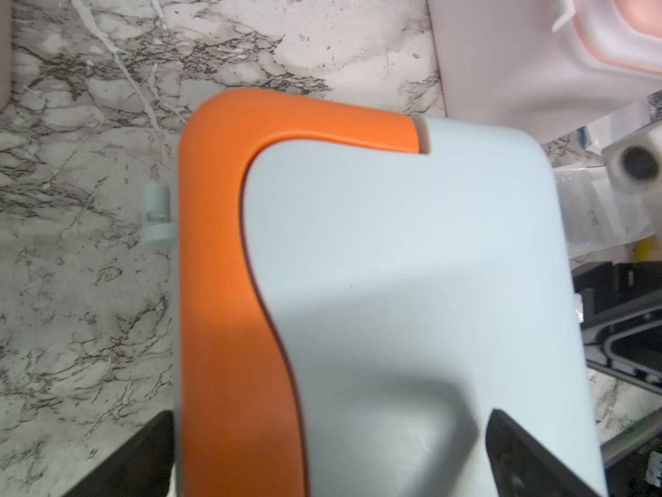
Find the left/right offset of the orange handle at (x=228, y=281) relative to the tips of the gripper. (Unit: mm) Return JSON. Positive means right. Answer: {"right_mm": -26}
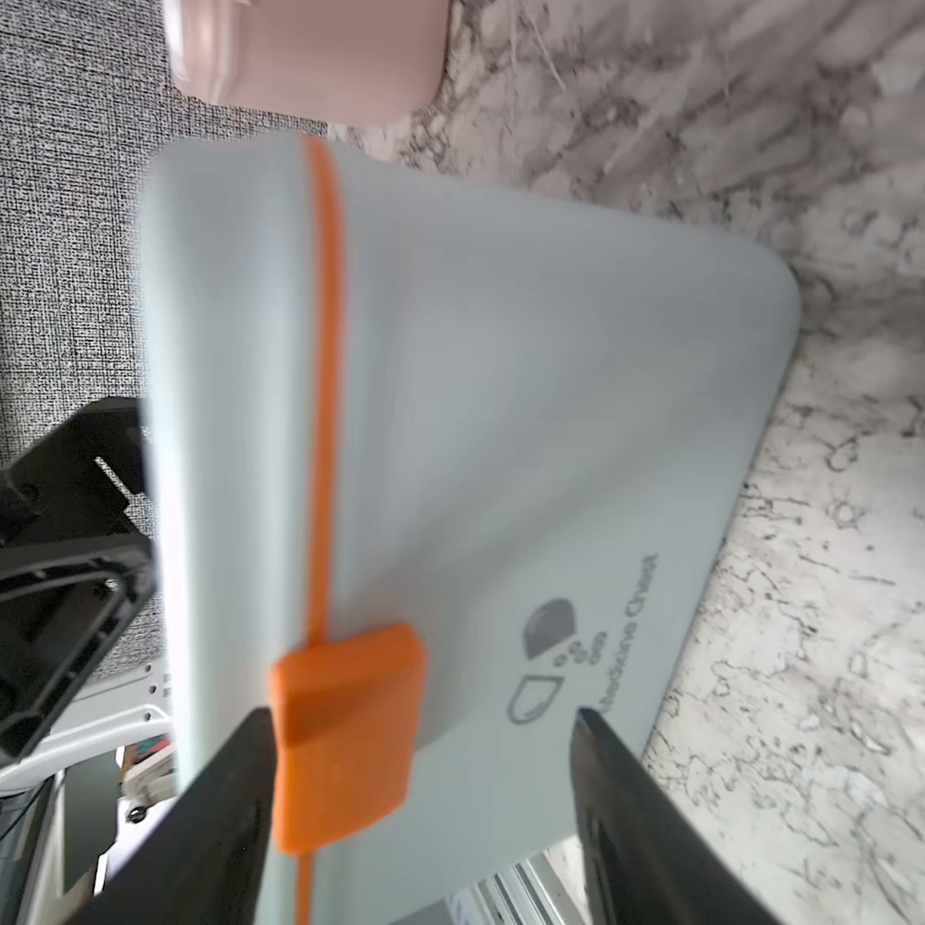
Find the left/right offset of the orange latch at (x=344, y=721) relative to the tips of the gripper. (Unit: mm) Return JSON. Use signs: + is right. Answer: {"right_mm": -15}
